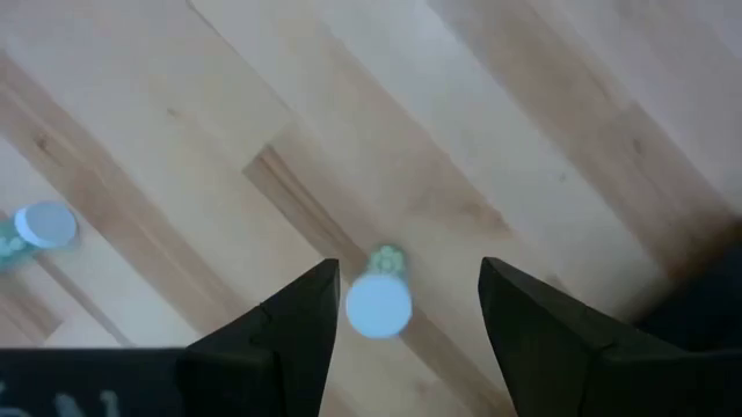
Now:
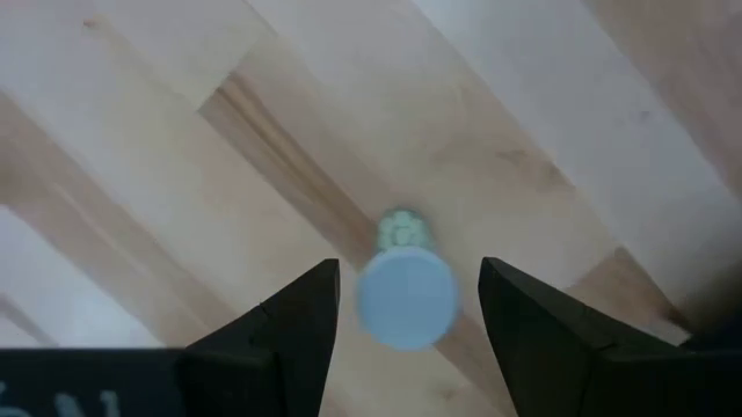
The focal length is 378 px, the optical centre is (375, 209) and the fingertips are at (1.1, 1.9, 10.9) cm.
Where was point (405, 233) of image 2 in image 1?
[387, 262]
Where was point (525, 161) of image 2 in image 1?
[477, 212]
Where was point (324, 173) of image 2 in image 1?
[330, 216]
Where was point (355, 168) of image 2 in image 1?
[353, 213]
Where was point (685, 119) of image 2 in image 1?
[593, 181]
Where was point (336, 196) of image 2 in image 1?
[338, 233]
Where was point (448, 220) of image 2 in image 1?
[420, 253]
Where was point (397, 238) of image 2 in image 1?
[382, 265]
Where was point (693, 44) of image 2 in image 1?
[594, 128]
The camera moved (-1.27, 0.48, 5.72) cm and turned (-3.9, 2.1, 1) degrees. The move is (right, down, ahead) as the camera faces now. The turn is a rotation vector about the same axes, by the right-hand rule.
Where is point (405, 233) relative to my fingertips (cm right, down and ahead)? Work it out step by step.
Same point in image 1: (387, 262)
Lens distortion: small
Without the rotation = (387, 262) rotated by (3.9, -2.1, -1) degrees = (374, 236)
Disparity in x = 374 - 405 = -31 px
Pixels from centre = 374 - 375 = -1 px
Depth = (focal length × move right - pixels from centre × move ahead) / disparity = (378 × (-1.27) - (-1) × 5.72) / (-31) = (-480.06 - (-5.72)) / (-31) = -474.34 / (-31) = 15.3 cm
Right of the camera = (x - centre x) × depth / focal length = (405 - 375) × 15.3 / 378 = 1.2 cm
Down from the camera = (y - centre y) × depth / focal length = (233 - 209) × 15.3 / 378 = 1.0 cm
From the fingertips = (right, down, depth) - fingertips = (1.2, 1.0, 15.3) - (1.1, 1.9, 10.9) = (0.1, -0.9, 4.4) cm
Between the fingers? no
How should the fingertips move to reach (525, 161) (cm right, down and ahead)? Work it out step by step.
Same point in image 1: (477, 212)
Lens distortion: small
Without the rotation = (477, 212) rotated by (3.9, -2.1, -1) degrees = (462, 185)
Disparity in x = 462 - 525 = -63 px
Pixels from centre = 462 - 375 = 87 px
Depth = (focal length × move right - pixels from centre × move ahead) / disparity = (378 × (-1.27) - 87 × 5.72) / (-63) = (-480.06 - 497.64) / (-63) = -977.7 / (-63) = 15.5 cm
Right of the camera = (x - centre x) × depth / focal length = (525 - 375) × 15.5 / 378 = 6.2 cm
Down from the camera = (y - centre y) × depth / focal length = (161 - 209) × 15.5 / 378 = -2.0 cm
From the fingertips = (right, down, depth) - fingertips = (6.2, -2.0, 15.5) - (1.1, 1.9, 10.9) = (5.1, -3.9, 4.6) cm
Between the fingers? no
